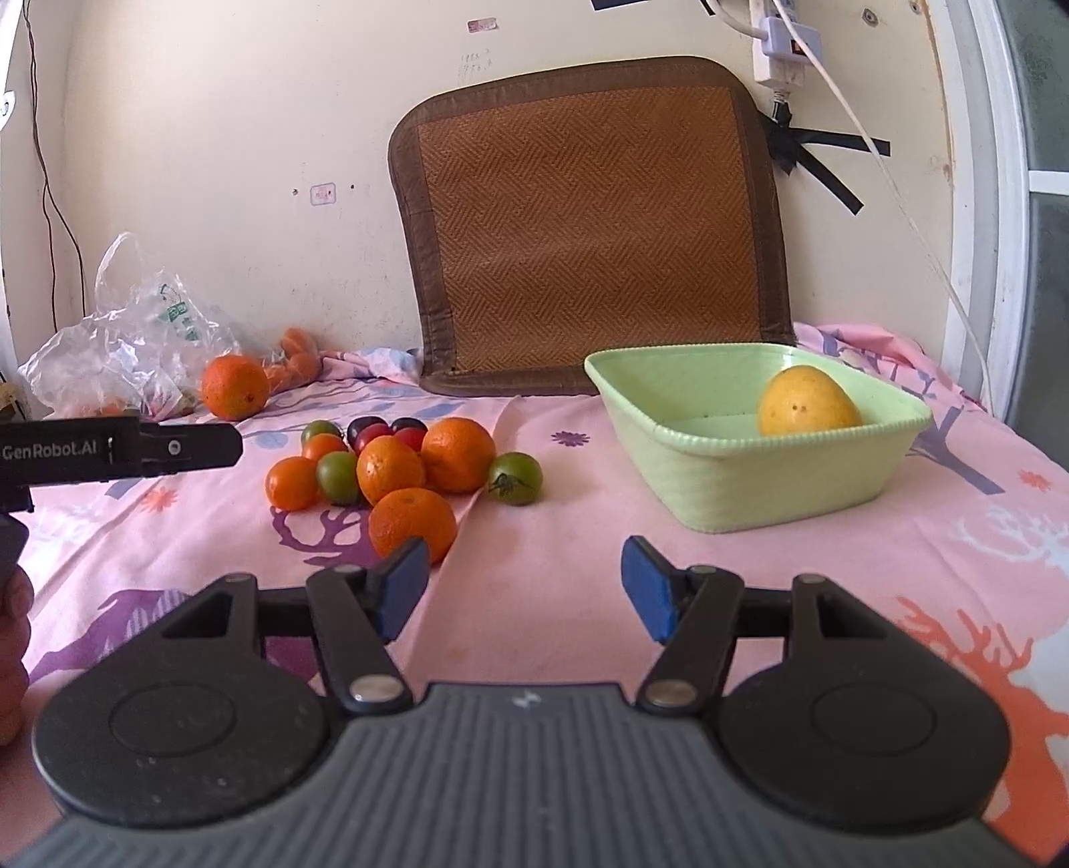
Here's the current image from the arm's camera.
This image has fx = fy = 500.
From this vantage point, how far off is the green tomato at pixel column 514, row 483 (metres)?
0.244 m

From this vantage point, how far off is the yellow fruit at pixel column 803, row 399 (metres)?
0.221 m

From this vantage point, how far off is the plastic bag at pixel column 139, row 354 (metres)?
0.439 m

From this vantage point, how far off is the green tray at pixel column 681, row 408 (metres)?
0.345 m

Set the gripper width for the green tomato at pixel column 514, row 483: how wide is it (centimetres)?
2.7 cm

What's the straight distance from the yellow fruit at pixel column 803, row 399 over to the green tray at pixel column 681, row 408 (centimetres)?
12.7 cm

